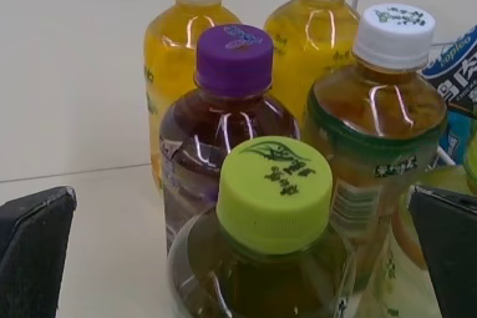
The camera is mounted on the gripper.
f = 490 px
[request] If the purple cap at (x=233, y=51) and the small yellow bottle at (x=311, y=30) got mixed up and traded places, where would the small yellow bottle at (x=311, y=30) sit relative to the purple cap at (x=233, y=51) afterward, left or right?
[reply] left
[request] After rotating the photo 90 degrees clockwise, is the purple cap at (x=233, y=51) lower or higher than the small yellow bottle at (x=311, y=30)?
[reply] higher
